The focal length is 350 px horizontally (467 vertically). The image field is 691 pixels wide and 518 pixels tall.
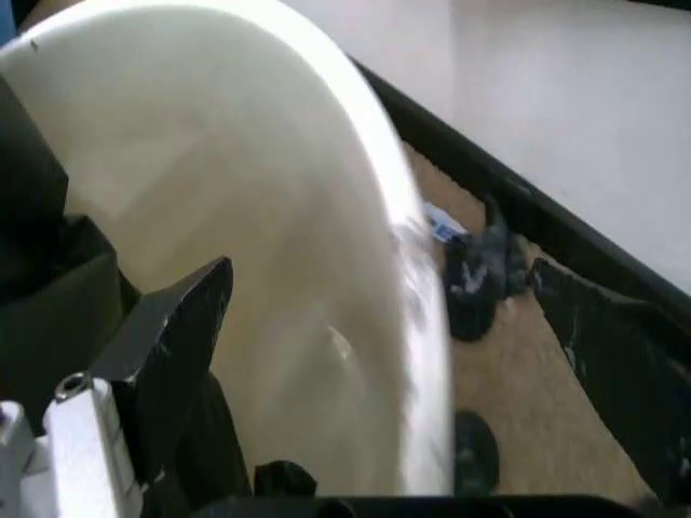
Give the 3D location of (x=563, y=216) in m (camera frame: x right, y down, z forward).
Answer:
(0.205, -0.031, 0.320)

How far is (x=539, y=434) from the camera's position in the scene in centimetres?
31.4

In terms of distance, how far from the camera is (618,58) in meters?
0.211

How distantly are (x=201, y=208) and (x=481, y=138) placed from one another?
10.42 inches

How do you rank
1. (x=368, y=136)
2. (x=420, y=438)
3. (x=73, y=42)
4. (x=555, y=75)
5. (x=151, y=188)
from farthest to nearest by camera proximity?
(x=555, y=75), (x=151, y=188), (x=73, y=42), (x=368, y=136), (x=420, y=438)

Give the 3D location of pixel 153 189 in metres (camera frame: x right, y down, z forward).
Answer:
(-0.106, -0.031, 0.198)

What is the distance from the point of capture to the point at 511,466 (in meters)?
0.312

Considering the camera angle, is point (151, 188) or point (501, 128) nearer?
point (151, 188)

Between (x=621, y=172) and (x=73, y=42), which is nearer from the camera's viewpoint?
(x=73, y=42)

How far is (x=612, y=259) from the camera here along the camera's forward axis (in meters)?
0.307

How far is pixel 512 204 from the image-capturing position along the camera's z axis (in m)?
0.353

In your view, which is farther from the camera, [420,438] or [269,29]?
[269,29]

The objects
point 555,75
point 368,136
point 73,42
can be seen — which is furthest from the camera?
point 555,75

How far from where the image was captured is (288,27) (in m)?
0.132

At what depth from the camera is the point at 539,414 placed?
1.047 ft

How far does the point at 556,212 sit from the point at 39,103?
1.247 feet

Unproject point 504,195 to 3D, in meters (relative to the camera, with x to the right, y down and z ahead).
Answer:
(0.167, -0.050, 0.353)

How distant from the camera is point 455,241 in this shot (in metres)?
0.375

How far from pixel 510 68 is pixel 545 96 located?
0.101 feet

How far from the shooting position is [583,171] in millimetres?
278

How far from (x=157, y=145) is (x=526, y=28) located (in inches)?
9.63

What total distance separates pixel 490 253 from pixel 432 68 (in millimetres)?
151

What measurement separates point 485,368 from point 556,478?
8.8 centimetres
